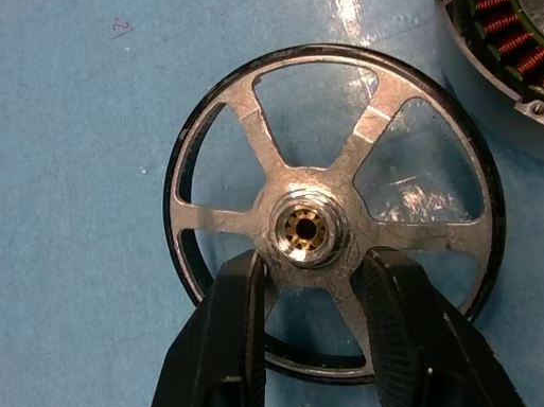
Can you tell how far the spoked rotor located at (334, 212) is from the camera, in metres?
0.095 metres
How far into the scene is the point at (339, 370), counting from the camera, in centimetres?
10.7 centimetres
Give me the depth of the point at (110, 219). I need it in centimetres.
15.0 centimetres
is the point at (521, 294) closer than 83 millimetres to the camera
no
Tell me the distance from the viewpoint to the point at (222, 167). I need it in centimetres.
14.1 centimetres
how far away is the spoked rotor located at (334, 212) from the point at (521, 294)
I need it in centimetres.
5.4 centimetres
